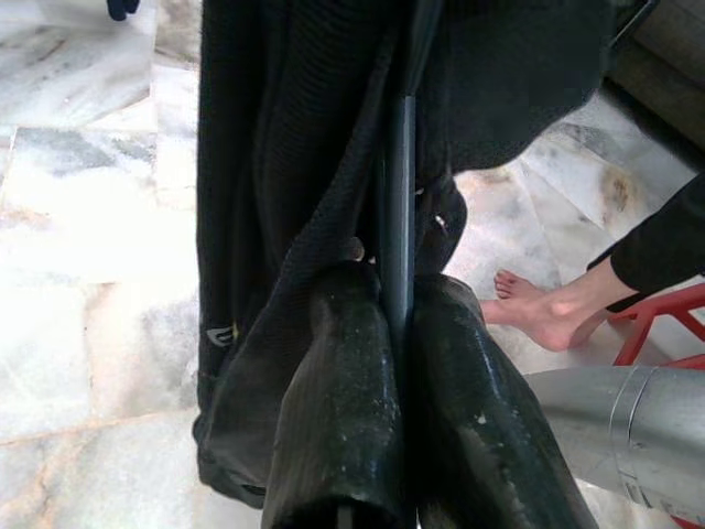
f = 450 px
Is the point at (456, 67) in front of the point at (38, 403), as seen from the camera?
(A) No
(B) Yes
B
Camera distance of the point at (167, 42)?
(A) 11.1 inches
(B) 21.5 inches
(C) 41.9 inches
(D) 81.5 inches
C
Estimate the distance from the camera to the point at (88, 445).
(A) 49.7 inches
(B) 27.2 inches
B
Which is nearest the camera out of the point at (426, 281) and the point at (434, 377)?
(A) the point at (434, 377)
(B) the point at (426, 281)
A
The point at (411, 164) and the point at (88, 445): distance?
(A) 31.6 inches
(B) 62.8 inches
A
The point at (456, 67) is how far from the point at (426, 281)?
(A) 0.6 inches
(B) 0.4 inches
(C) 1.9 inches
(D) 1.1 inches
C
